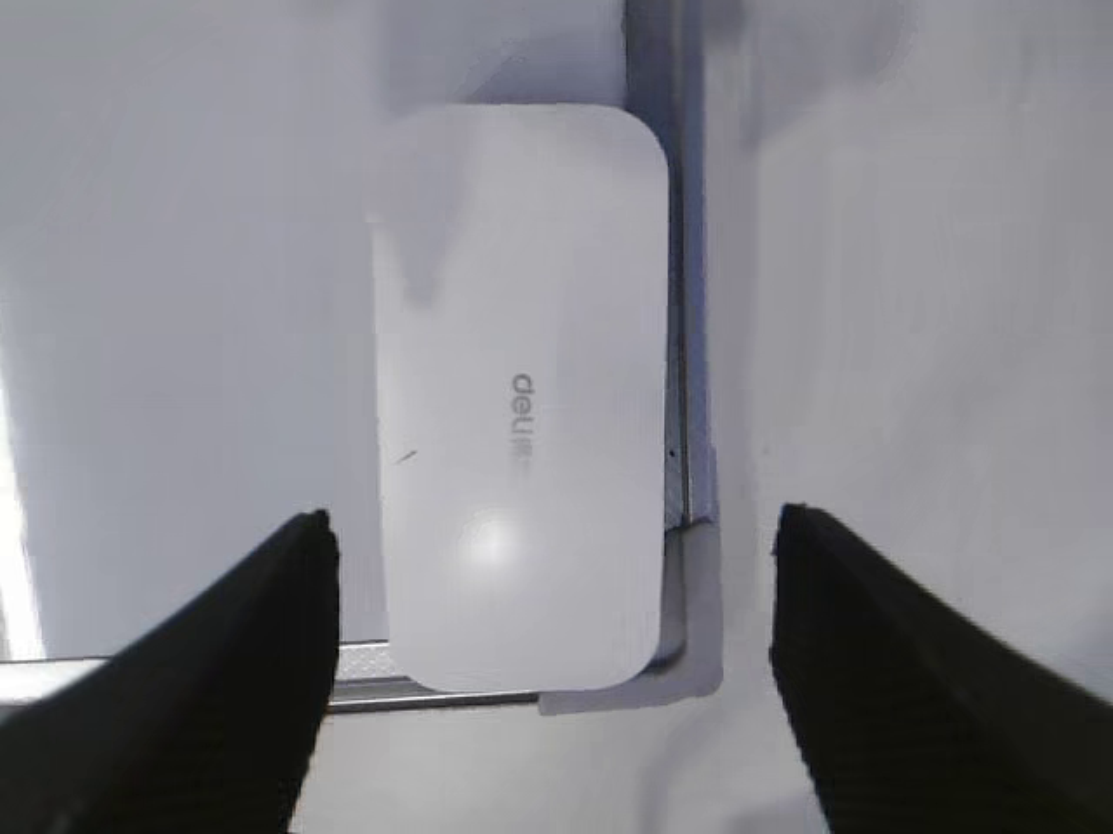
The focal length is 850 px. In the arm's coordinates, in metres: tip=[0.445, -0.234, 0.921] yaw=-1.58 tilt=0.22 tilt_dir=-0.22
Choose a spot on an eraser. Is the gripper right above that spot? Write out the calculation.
Eraser: pixel (519, 447)
Spot straight below the gripper: (534, 451)
Error right in the image ≈ -0.003 m
Error up in the image ≈ 0.001 m
Image right, in the arm's axes = (cos(yaw), sin(yaw)) = (cos(-1.58), sin(-1.58)) = (-0.009, -1.000)
Image up, in the arm's axes = (-sin(yaw), cos(yaw)) = (1.000, -0.009)
Move = error right × image right + error up × image up = -0.003 × (-0.009, -1.000) + 0.001 × (1.000, -0.009) = (0.001, 0.003) m
Goal = tip + move = (0.445, -0.234) + (0.001, 0.003) = (0.446, -0.231) m
Distance to move = √(0.001² + 0.003²) = 0.003 m
Lined up (within 0.02 m)? 0.003 < 0.02, so yes
